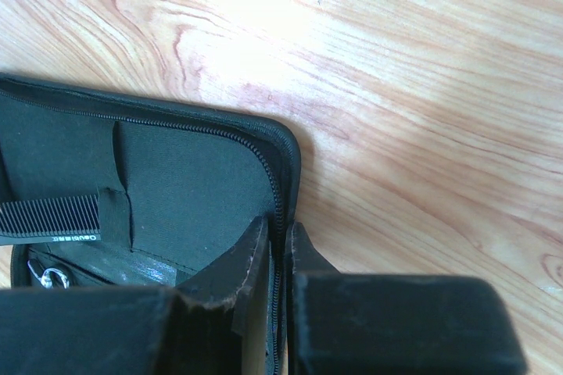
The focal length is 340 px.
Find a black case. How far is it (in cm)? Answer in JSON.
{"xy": [189, 168], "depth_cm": 16.0}
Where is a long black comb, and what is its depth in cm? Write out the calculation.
Position in the image: (60, 219)
Endpoints: (30, 200), (32, 243)
Size in pixels = √((32 − 30)² + (243 − 200)²) = 43 px
Actual size ≈ 2.6 cm
Depth = focal length × actual size ÷ size in pixels = 340 × 2.6 ÷ 43 = 20.6 cm
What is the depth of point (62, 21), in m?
0.17
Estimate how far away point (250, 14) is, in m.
0.13
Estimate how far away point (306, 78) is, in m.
0.13
